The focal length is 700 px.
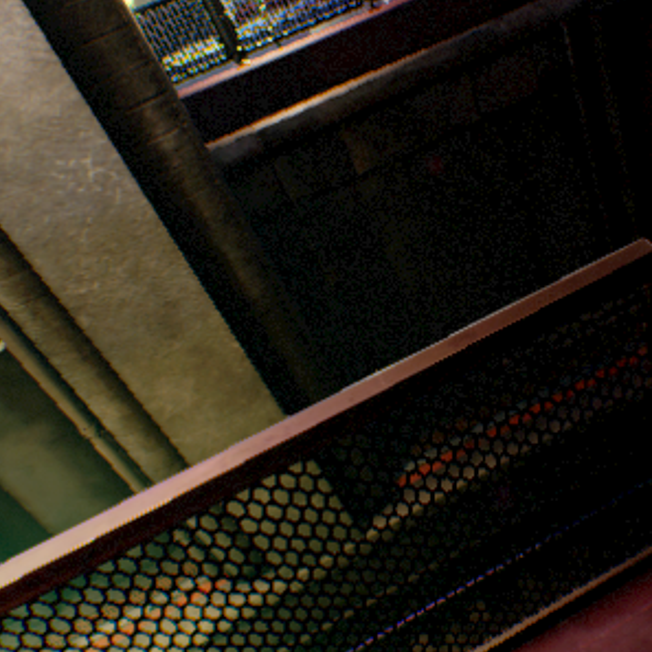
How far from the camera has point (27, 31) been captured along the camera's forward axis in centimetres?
784

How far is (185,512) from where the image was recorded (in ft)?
5.40

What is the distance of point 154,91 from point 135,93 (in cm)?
22

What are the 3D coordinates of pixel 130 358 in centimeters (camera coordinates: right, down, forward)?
(-239, 41, 986)

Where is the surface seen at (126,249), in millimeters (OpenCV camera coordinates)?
(-2277, -944, 9130)

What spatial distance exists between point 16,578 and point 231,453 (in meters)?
0.49

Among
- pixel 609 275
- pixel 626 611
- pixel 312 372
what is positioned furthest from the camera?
pixel 312 372

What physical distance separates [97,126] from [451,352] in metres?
7.66

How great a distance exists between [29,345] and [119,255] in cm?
219

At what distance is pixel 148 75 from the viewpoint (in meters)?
8.65

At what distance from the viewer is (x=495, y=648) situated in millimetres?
2173

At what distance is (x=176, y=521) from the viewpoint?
5.42ft

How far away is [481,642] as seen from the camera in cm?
219

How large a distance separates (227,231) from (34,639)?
350 inches

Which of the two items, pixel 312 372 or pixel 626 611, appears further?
pixel 312 372

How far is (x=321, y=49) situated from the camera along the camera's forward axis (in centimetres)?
1115

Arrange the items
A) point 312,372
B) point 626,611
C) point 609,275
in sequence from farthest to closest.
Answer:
1. point 312,372
2. point 626,611
3. point 609,275

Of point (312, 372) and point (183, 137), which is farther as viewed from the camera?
point (312, 372)

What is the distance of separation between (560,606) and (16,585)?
151cm

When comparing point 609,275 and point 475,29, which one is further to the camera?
point 475,29

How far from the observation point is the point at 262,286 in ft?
33.4

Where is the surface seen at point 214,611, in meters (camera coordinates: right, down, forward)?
(-1.71, 4.79, 12.59)

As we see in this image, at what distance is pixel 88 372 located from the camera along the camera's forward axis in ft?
33.7
